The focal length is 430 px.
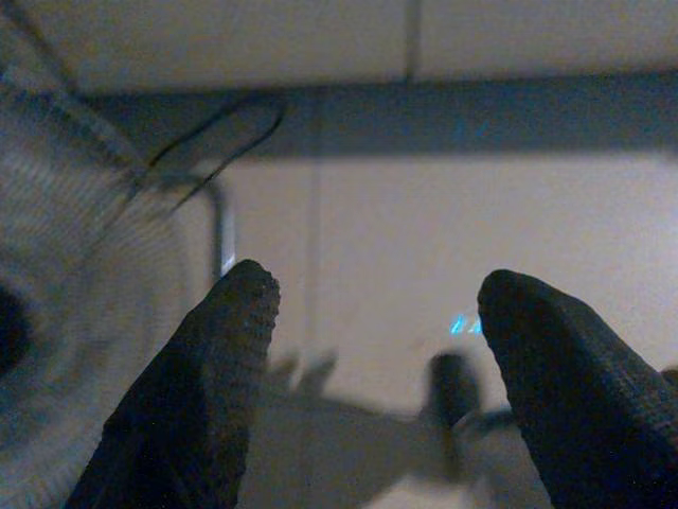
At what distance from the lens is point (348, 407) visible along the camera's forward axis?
0.66 metres

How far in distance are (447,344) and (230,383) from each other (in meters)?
0.60

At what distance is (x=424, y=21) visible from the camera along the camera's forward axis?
48.9cm

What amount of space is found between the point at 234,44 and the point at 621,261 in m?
0.61

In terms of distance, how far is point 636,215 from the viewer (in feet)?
2.00

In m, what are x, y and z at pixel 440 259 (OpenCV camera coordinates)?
(0.147, 0.006, 0.648)

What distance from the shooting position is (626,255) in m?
0.61

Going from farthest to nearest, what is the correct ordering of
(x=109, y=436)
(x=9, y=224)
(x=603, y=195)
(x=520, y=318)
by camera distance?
(x=603, y=195) > (x=9, y=224) > (x=520, y=318) > (x=109, y=436)

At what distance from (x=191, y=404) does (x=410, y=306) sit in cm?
60.6

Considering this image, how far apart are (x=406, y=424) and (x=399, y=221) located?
309 millimetres

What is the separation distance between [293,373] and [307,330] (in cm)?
7.3

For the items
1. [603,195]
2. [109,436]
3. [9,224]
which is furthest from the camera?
[603,195]

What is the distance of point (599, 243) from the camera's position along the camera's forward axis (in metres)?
0.61

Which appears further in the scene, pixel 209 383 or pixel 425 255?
pixel 425 255

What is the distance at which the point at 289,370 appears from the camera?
0.69 metres

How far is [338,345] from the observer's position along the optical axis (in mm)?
673

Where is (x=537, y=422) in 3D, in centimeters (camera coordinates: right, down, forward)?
(3.6, 3.1, 7.8)

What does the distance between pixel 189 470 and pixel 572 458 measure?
0.193 ft

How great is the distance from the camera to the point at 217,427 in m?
0.07

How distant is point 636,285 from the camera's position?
0.60 metres

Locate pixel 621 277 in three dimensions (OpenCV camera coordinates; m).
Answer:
(0.398, 0.031, 0.606)

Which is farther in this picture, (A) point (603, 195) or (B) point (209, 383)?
(A) point (603, 195)

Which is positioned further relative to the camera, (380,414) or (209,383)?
(380,414)
